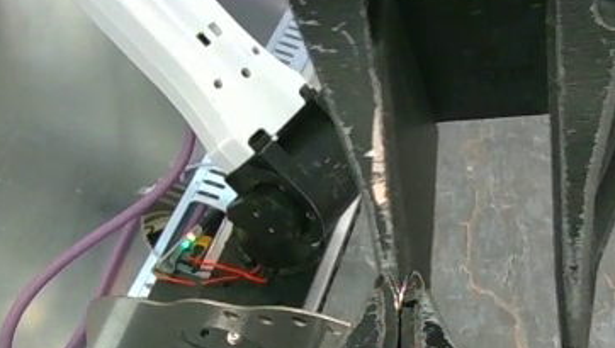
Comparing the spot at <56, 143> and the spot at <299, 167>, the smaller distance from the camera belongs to the spot at <299, 167>.
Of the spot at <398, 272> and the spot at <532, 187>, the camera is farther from the spot at <532, 187>.
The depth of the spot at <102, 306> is 523 mm.
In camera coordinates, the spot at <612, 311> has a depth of 552 mm.
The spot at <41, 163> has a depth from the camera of 587 mm.
